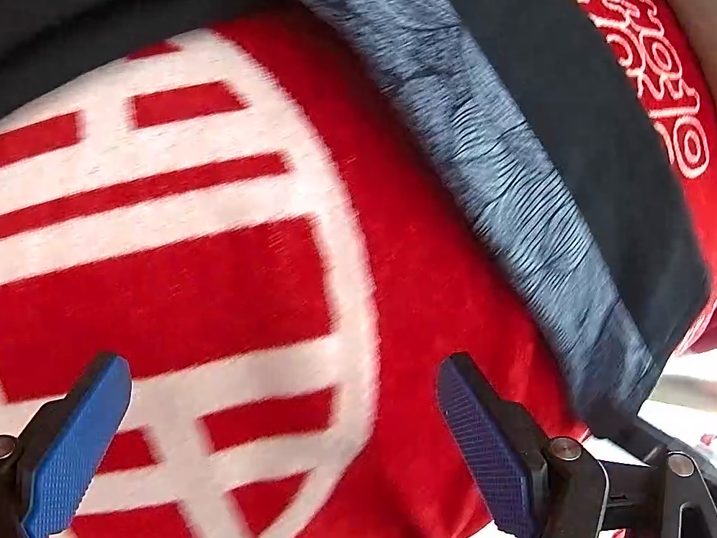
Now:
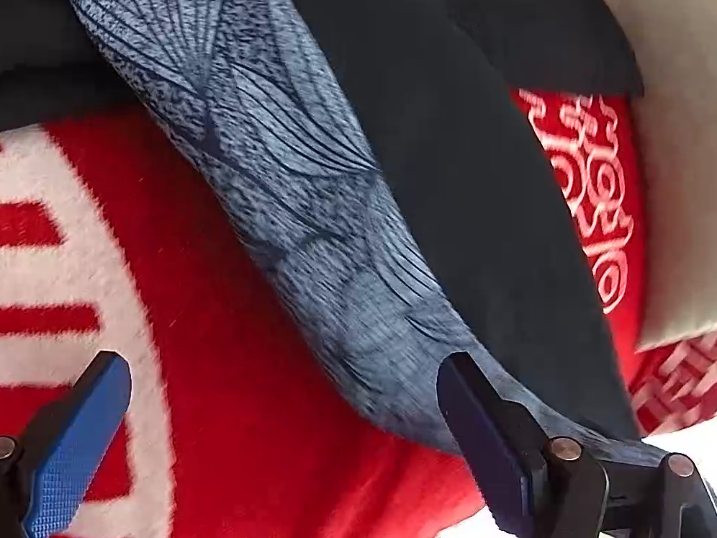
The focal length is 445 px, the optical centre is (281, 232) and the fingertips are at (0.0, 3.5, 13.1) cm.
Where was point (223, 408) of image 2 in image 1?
[411, 230]
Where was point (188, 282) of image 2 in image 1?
[359, 124]
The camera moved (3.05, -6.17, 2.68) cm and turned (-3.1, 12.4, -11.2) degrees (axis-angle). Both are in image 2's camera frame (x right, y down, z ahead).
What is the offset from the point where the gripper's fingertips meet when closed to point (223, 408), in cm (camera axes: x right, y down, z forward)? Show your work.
Match in image 1: (411, 230)
Lens distortion: small
Corrected for the turn = (411, 230) rotated by (3.1, -12.4, 11.2) degrees = (312, 222)
Parallax in y = 222 − 408 = -186 px
Pixels from centre = 222 − 232 = -10 px
Depth = (focal length × move down − pixels from centre × move ahead) / parallax = (445 × (-6.17) − (-10) × 2.68) / (-186) = (-2745.65 − (-26.8)) / (-186) = -2718.85 / (-186) = 14.6 cm
Right of the camera ≈ -2.0 cm
Down from the camera ≈ 6.1 cm
Offset = (right, down, depth) − fingertips = (-2.0, 6.1, 14.6) − (0.0, 3.5, 13.1) = (-2.0, 2.6, 1.5) cm
Would closing now pinch that exact spot? no
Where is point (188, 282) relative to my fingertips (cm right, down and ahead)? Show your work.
Match in image 1: (359, 124)
Lens distortion: small
Corrected for the turn = (359, 124) rotated by (3.1, -12.4, 11.2) degrees = (285, 108)
Parallax in y = 108 − 282 = -174 px
Pixels from centre = 108 − 232 = -124 px
Depth = (focal length × move down − pixels from centre × move ahead) / parallax = (445 × (-6.17) − (-124) × 2.68) / (-174) = (-2745.65 − (-332.32)) / (-174) = -2413.33 / (-174) = 13.9 cm
Right of the camera = (x − centre x) × depth / focal length = (188 − 281) × 13.9 / 445 = -2.9 cm
Down from the camera = (y − centre y) × depth / focal length = (282 − 232) × 13.9 / 445 = 1.6 cm
Offset = (right, down, depth) − fingertips = (-2.9, 1.6, 13.9) − (0.0, 3.5, 13.1) = (-2.9, -1.9, 0.8) cm
Would closing now pinch that exact spot? maybe
